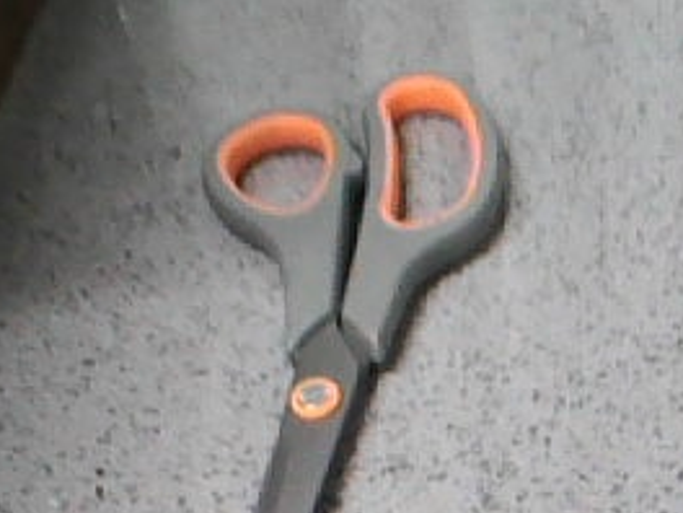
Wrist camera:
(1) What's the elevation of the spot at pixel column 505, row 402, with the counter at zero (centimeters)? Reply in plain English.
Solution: Relative to the counter, the height of the spot at pixel column 505, row 402 is 0.0 cm.
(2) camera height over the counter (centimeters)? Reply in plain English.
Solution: The lens's height over the counter is 20.1 cm.
